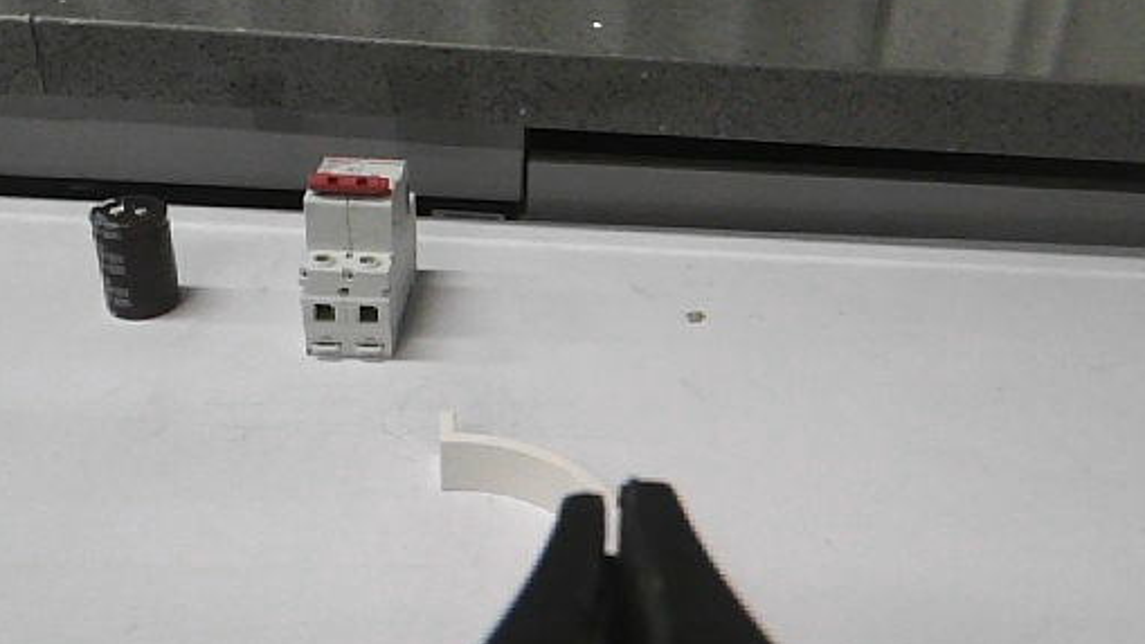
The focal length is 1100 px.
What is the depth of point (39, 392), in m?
0.43
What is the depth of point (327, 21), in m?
0.55
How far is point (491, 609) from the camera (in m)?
0.35
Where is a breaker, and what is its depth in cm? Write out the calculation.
Location: (361, 224)
Edge pixels: (353, 356), (362, 160)
Size in pixels = sqrt((362 - 353)^2 + (356 - 160)^2) = 196 px
Real size ≈ 8.2 cm
Distance = focal length * real size / size in pixels = 1100 * 8.2 / 196 = 46.0 cm
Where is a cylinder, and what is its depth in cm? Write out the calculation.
Location: (131, 235)
Edge pixels: (125, 196), (146, 318)
Size in pixels = sqrt((146 - 125)^2 + (318 - 196)^2) = 124 px
Real size ≈ 5.3 cm
Distance = focal length * real size / size in pixels = 1100 * 5.3 / 124 = 47.0 cm
